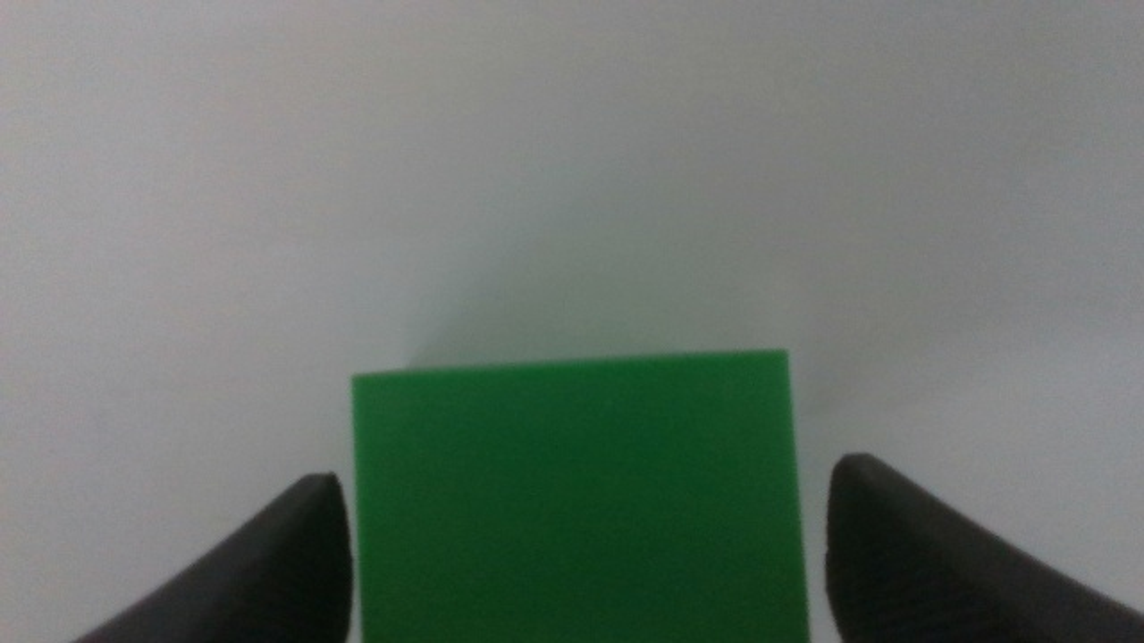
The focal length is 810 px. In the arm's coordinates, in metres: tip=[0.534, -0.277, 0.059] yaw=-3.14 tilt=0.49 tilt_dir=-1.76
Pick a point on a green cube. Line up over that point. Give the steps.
Green cube: at (572, 492)
Spot straight below the gripper: (606, 519)
Error right in the image ~ -0.006 m
Error up in the image ~ 0.006 m
Image right, in the arm's axes = (cos(yaw), sin(yaw)) = (cos(-3.14), sin(-3.14)) = (-1.000, -0.002)
Image up, in the arm's axes = (-sin(yaw), cos(yaw)) = (0.002, -1.000)
Move = error right * image right + error up * image up = -0.006 * (-1.000, -0.002) + 0.006 * (0.002, -1.000) = (0.006, -0.006) m
Goal = tip + move = (0.534, -0.277) + (0.006, -0.006) = (0.540, -0.283) m
Distance to move = sqrt(0.006**2 + (-0.006)**2) = 0.008 m
Lined up to begin with (within 0.02 m)? 0.008 < 0.02, so yes
